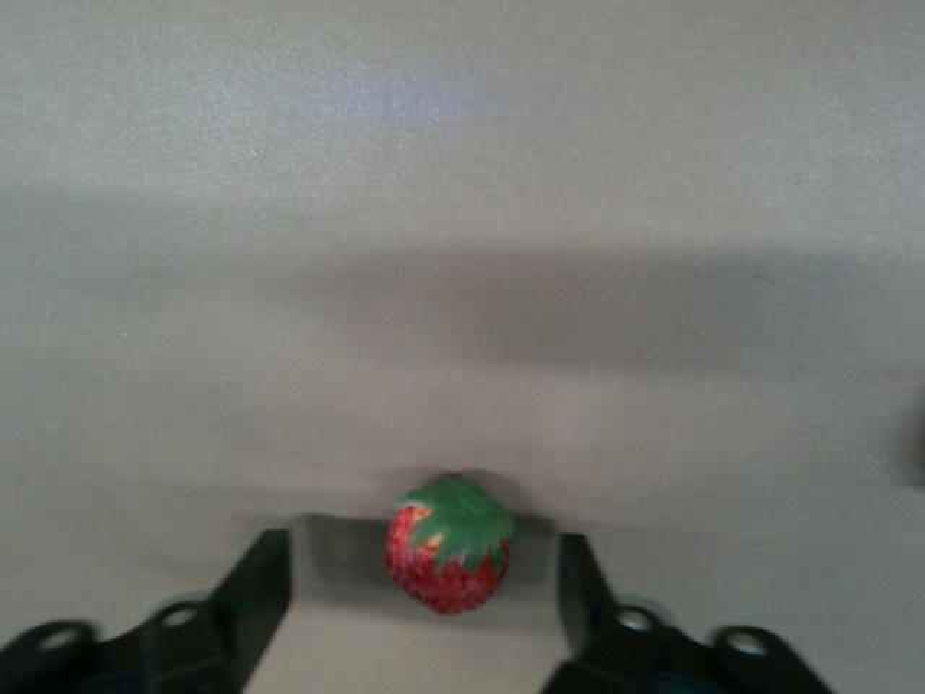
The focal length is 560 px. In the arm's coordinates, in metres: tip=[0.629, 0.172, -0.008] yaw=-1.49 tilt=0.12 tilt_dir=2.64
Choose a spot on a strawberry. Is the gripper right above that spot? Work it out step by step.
Strawberry: pixel (451, 531)
Going straight down, the gripper lands at: (429, 552)
Offset right in the image: about 0.009 m
Offset up in the image: about 0.021 m
Image right, in the arm's axes = (cos(yaw), sin(yaw)) = (cos(-1.49), sin(-1.49)) = (0.081, -0.997)
Image up, in the arm's axes = (-sin(yaw), cos(yaw)) = (0.997, 0.081)
Move = offset right * image right + offset up * image up = 0.009 * (0.081, -0.997) + 0.021 * (0.997, 0.081) = (0.022, -0.007) m
Target = tip + move = (0.629, 0.172) + (0.022, -0.007) = (0.651, 0.165) m
Length of the move = sqrt(0.022^2 + (-0.007)^2) = 0.023 m
Lined up (within 0.02 m)? 0.023 >= 0.02, so no
